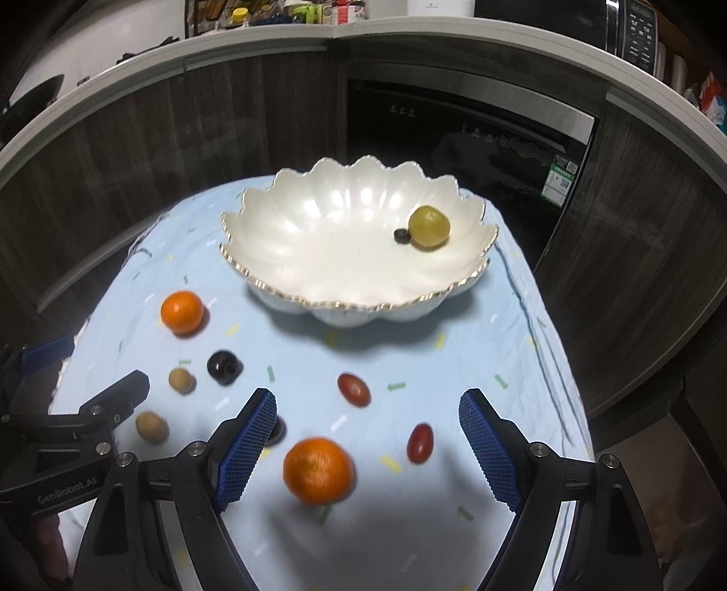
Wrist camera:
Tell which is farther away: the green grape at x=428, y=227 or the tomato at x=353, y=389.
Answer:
The green grape
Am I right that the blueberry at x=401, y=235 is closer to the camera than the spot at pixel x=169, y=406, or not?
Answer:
No
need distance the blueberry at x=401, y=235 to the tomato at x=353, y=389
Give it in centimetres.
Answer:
19.4 centimetres
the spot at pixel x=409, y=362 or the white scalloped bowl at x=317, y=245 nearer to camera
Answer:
The spot at pixel x=409, y=362
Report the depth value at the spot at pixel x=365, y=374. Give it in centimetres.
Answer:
22.4 centimetres
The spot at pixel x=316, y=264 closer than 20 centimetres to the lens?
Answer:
No
